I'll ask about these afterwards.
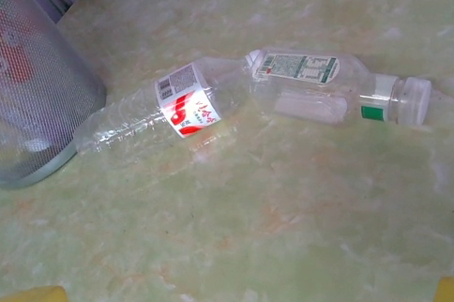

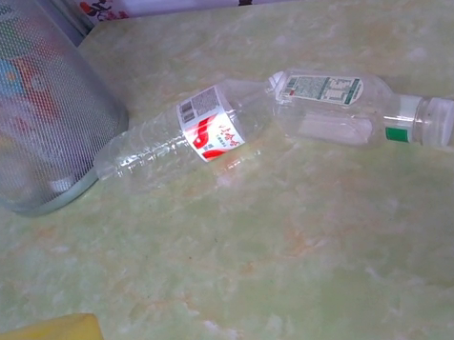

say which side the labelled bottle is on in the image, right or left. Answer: right
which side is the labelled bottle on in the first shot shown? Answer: right
